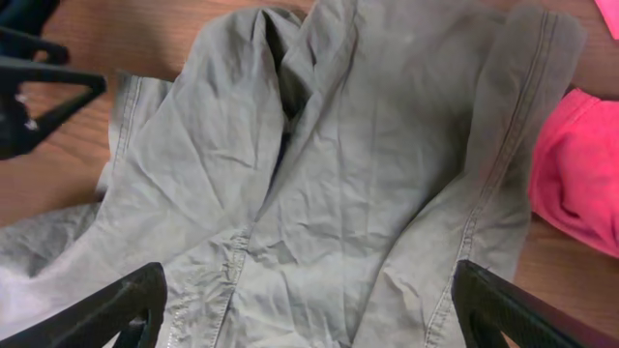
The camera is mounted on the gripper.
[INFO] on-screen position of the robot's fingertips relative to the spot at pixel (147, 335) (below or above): above
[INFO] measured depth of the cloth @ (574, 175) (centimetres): 23.9
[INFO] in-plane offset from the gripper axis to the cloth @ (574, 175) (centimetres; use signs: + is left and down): [-20.6, 3.0]
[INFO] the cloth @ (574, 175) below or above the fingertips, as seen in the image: above
